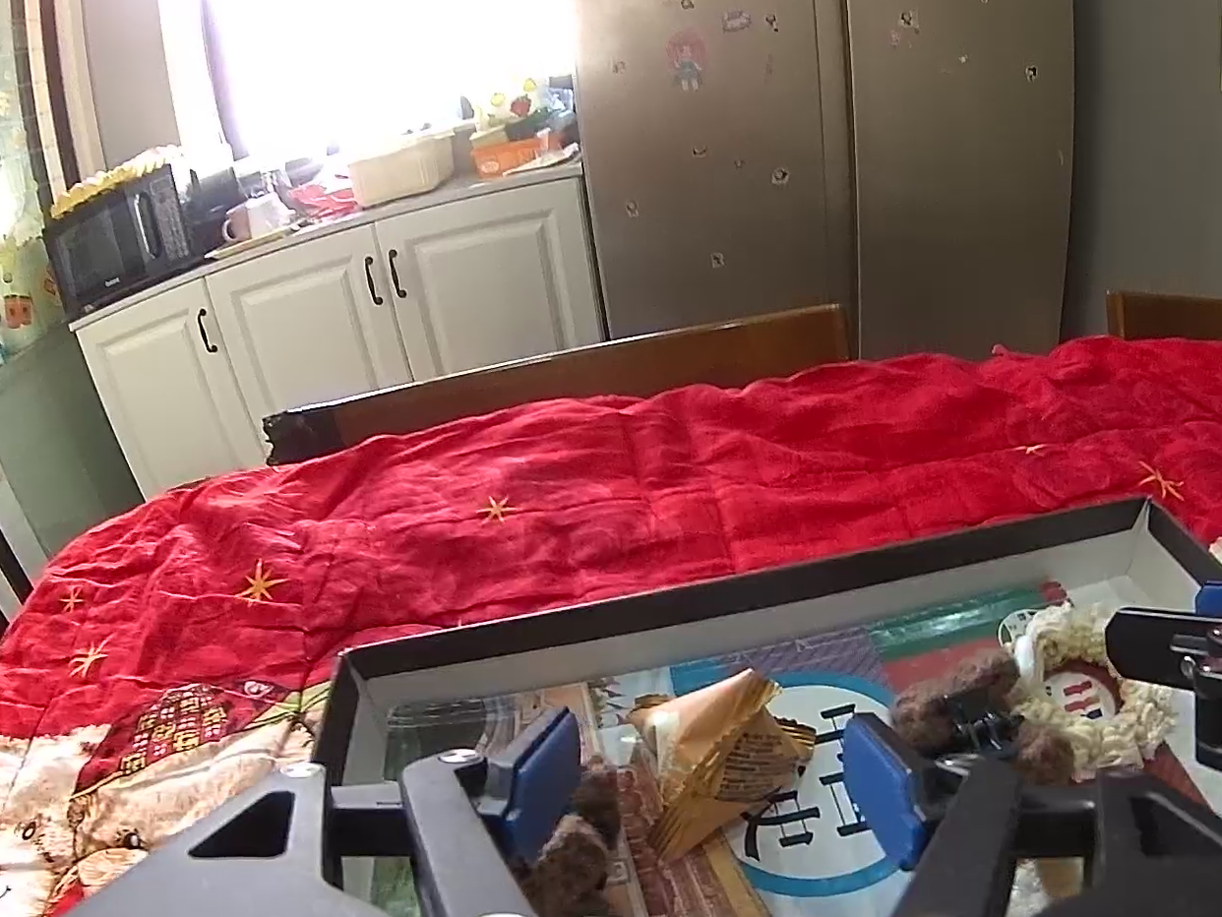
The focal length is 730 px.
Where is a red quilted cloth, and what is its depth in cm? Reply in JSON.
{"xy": [166, 660], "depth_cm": 28.5}
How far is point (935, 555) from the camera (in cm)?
25.9
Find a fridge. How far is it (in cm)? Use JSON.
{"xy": [817, 109], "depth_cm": 105.0}
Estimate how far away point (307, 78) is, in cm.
143.1
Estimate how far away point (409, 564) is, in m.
0.331
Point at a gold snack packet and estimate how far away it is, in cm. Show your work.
Position in the image: (724, 754)
Edges: (676, 698), (746, 810)
Size in pixels = √((746 − 676)² + (810 − 698)²) = 132 px
Actual size ≈ 3.7 cm
Depth = focal length × actual size / size in pixels = 730 × 3.7 / 132 = 20.5 cm
